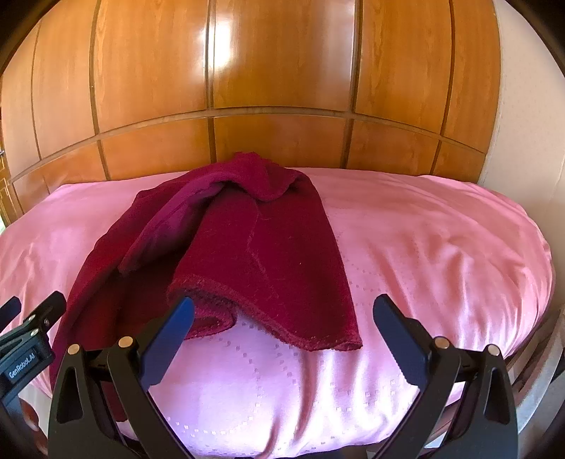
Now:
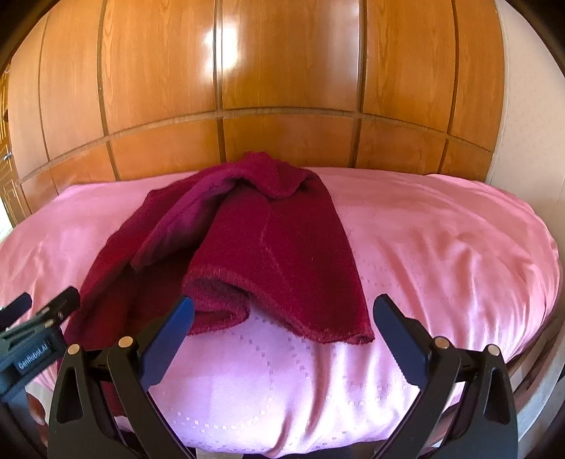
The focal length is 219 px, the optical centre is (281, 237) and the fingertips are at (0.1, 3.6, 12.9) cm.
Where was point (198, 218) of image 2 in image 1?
[185, 222]
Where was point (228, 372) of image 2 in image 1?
[215, 378]
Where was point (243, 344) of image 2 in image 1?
[230, 350]
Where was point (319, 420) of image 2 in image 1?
[307, 425]
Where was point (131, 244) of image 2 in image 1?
[119, 248]
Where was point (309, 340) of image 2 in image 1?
[296, 347]
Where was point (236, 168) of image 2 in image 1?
[225, 171]
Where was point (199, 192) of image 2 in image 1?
[186, 196]
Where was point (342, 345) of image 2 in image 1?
[329, 352]
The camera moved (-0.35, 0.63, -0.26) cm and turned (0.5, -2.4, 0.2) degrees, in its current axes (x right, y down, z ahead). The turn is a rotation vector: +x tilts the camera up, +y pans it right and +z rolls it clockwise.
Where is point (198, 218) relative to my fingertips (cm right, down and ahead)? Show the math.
Same point in image 1: (185, 222)
Lens distortion: small
With the camera's turn undone = (185, 222) rotated by (-0.5, 2.4, -0.2) degrees = (196, 224)
Parallax in y = 224 - 218 = 6 px, too small to triangulate
Estimated depth ≈ 21.5 cm
Right of the camera ≈ -8.6 cm
Down from the camera ≈ -2.0 cm
From the fingertips = (right, down, depth) - fingertips = (-8.6, -2.0, 21.5) - (0.1, 3.6, 12.9) = (-8.7, -5.6, 8.6) cm
Between the fingers? no
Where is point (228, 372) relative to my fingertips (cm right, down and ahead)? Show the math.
Same point in image 1: (215, 378)
Lens distortion: too large to triangulate
Estimated depth ≈ 13.7 cm
Right of the camera ≈ -3.9 cm
Down from the camera ≈ 10.1 cm
From the fingertips = (right, down, depth) - fingertips = (-3.9, 10.1, 13.7) - (0.1, 3.6, 12.9) = (-4.0, 6.5, 0.8) cm
Between the fingers? no
